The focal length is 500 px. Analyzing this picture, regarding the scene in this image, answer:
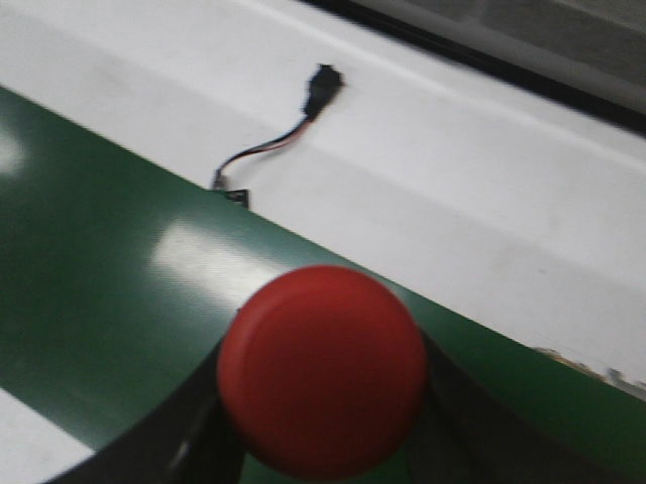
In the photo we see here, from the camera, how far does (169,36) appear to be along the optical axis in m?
0.400

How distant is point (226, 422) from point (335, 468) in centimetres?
2.0

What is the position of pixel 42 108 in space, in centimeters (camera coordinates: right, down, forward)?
(-17.3, -7.6, 31.4)

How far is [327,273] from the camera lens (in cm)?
9.1

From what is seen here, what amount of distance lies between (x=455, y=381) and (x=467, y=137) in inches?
11.50

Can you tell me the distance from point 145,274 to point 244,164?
11.8 cm

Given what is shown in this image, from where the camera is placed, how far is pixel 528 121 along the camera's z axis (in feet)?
1.147

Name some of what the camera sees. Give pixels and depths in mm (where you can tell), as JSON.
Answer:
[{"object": "green conveyor belt", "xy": [112, 292], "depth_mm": 279}, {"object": "round red button", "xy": [321, 368], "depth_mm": 84}, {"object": "thin wire", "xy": [286, 139]}]

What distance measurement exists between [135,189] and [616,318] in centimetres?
30.1

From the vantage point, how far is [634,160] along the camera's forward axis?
334 millimetres

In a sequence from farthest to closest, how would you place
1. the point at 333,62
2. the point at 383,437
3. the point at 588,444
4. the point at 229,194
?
the point at 333,62 > the point at 229,194 > the point at 588,444 > the point at 383,437

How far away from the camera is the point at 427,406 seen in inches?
3.43

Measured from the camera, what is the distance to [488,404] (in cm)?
7.9

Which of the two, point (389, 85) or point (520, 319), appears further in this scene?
point (389, 85)

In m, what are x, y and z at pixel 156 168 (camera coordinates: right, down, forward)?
(-0.096, -0.036, 0.294)

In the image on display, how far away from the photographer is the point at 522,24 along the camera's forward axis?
0.959 feet

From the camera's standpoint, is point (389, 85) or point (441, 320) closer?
point (441, 320)

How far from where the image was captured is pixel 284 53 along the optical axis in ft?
1.264
